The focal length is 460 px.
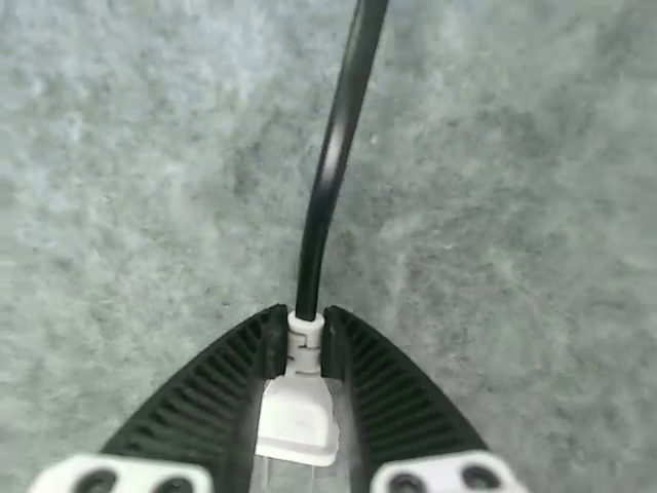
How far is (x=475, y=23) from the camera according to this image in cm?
11.5

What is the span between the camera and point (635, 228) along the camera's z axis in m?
0.133

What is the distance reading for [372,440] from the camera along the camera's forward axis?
0.279ft

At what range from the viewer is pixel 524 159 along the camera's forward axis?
0.126 metres

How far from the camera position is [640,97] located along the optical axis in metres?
0.122

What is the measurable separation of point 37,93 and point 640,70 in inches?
6.00

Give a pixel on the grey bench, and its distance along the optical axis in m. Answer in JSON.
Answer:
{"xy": [122, 153], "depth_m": 0.121}

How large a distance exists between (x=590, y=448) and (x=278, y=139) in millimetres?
144

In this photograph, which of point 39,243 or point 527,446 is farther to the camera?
point 527,446

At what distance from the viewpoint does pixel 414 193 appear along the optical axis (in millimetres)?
128

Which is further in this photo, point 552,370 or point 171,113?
point 552,370

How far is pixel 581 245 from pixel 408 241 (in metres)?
0.050

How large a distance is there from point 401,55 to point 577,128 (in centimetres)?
5.1

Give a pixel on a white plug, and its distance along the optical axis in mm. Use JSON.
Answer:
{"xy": [297, 406], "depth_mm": 129}

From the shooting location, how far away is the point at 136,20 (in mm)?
111

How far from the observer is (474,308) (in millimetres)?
139

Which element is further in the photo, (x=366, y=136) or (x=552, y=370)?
(x=552, y=370)

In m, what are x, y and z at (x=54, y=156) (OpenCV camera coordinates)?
(-0.070, -0.022, 0.121)

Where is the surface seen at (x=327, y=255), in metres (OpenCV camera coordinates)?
(0.001, 0.004, 0.132)
